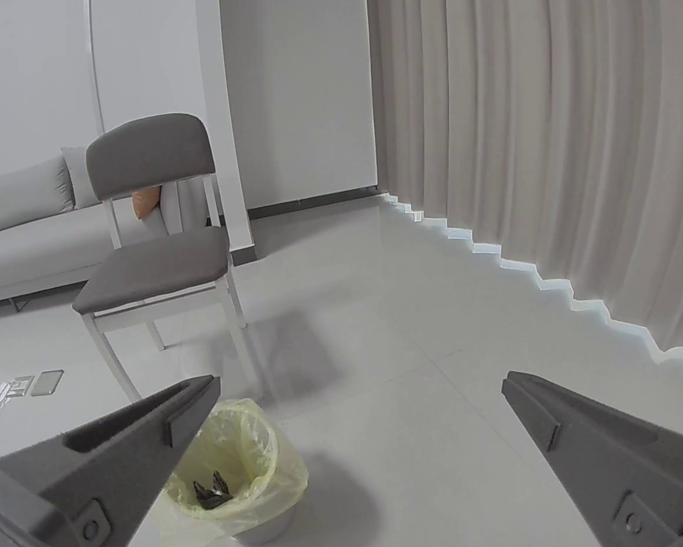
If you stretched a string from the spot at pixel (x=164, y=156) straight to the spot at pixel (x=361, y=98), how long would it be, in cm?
181.5 cm.
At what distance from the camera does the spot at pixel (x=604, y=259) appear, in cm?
89.6 cm.
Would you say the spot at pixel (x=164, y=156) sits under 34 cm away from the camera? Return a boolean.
False
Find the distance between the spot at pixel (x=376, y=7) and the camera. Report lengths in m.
1.723 m.
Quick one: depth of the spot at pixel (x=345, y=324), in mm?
1144 mm.
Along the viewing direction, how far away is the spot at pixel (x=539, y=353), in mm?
872 mm.
